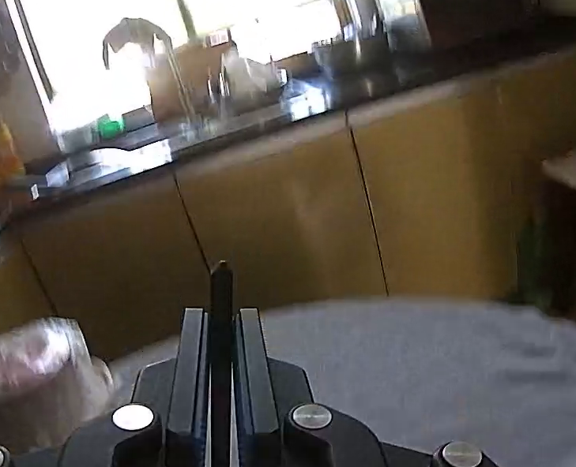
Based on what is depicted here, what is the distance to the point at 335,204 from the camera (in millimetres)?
1176

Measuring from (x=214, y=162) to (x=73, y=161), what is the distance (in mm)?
588

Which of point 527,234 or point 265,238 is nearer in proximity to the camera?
point 265,238

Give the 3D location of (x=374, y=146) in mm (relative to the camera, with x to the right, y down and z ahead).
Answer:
(211, -205, 1142)

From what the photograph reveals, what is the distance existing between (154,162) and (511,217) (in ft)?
3.199

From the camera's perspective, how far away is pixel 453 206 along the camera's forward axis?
4.052ft

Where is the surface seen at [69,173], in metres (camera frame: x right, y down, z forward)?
(-0.601, -0.161, 1.238)

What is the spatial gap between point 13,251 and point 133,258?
0.297m

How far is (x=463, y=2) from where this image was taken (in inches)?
47.75

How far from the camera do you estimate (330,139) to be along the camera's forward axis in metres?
1.118

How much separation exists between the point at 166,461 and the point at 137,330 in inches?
47.44

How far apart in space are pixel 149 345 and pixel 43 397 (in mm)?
847

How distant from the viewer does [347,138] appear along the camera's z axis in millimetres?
1123

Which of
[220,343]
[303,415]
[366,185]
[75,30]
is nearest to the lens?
[303,415]

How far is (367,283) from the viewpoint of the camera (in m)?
1.276

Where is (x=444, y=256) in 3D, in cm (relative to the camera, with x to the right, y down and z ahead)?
(43.2, 6.8, 129.1)

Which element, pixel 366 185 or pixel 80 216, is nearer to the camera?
pixel 80 216

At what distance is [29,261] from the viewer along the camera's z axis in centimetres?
109.5

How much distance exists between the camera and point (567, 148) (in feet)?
4.036

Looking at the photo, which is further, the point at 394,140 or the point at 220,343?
the point at 394,140

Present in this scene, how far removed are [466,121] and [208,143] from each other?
0.649 meters

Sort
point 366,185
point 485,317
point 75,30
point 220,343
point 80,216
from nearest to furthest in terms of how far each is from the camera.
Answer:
point 220,343
point 485,317
point 80,216
point 366,185
point 75,30

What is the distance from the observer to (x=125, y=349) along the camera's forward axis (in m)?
1.222
